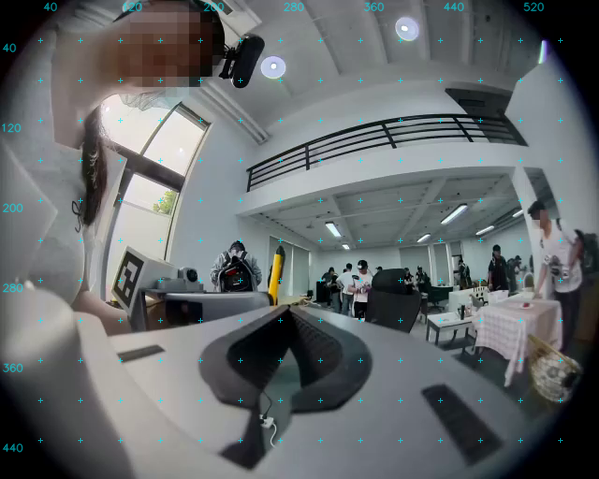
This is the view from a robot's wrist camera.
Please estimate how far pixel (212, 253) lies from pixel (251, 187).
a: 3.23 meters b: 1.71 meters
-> b
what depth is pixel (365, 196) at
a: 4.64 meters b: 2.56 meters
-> b
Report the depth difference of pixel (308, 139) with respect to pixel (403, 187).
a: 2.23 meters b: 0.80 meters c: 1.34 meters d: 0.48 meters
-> d
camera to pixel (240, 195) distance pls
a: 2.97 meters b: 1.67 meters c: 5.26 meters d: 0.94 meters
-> a
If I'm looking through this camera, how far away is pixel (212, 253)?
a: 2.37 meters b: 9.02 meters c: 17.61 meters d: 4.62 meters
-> a
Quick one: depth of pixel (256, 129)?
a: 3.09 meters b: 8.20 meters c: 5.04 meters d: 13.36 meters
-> a
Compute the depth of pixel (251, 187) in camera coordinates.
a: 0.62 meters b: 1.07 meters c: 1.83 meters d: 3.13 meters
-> d
